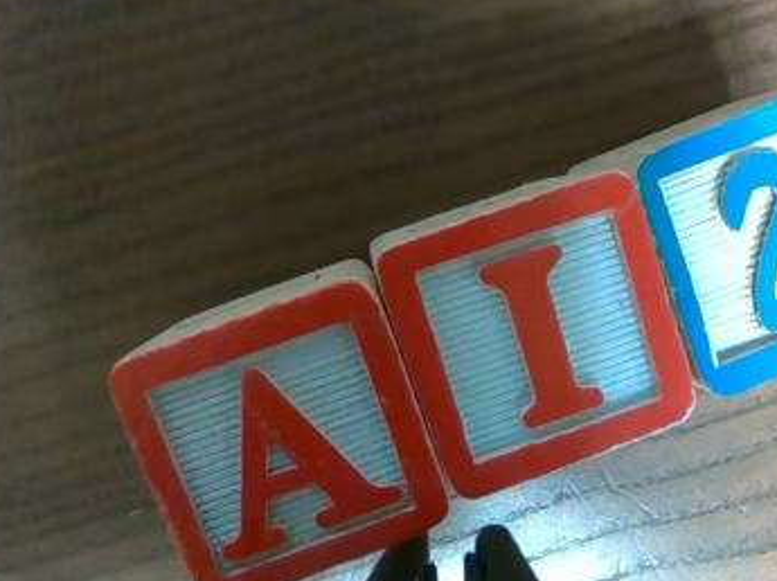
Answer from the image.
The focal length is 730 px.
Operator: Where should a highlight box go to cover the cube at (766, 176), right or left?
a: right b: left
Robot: a
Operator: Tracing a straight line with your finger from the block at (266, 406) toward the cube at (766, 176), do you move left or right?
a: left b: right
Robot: b
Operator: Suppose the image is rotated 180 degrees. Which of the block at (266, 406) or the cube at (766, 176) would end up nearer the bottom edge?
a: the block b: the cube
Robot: b
